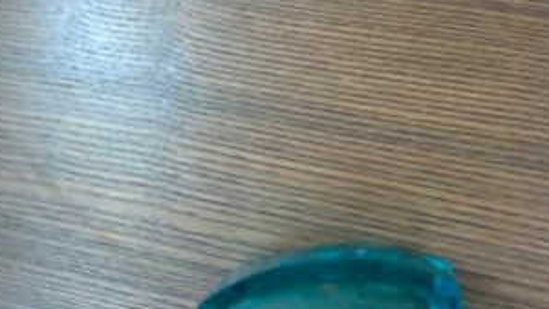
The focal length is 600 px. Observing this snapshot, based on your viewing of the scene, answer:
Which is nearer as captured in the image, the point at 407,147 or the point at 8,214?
the point at 407,147

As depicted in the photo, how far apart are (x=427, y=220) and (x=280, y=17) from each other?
0.275 feet

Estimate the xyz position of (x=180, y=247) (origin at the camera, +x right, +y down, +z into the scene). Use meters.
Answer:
(-0.033, 0.033, 0.211)

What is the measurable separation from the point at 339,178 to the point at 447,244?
4.1 centimetres

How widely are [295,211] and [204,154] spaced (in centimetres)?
3.7

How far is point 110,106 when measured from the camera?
0.702ft

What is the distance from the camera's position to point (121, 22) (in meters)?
0.212

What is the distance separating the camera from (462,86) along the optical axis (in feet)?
0.629

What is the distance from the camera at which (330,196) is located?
0.201 metres

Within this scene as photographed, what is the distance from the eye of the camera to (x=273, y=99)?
0.667 feet

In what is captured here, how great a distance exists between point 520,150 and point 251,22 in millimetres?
99

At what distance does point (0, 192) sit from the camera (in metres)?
0.223

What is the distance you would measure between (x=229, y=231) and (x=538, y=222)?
102mm

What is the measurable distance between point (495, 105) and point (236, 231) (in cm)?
9.6

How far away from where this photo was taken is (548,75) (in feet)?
0.612

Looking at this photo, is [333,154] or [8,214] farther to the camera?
[8,214]

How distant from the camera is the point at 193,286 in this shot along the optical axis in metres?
0.210

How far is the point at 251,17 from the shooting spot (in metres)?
0.204

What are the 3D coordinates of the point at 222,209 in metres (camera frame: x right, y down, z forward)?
(-0.018, 0.019, 0.208)

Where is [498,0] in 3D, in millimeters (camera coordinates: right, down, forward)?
(72, -50, 189)
